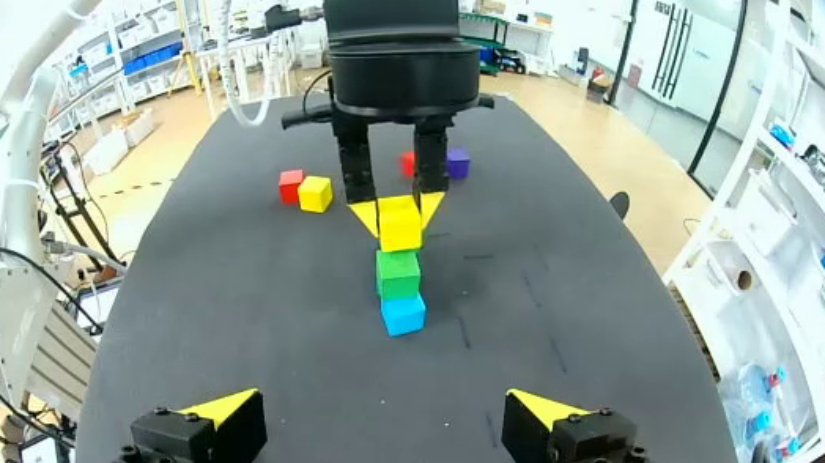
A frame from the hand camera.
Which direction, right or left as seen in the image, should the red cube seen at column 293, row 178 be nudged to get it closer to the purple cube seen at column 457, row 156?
Right.

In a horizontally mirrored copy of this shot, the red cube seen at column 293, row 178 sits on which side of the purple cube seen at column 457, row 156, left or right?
Right.

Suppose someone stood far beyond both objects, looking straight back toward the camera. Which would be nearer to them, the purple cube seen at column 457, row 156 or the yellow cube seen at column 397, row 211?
The purple cube.

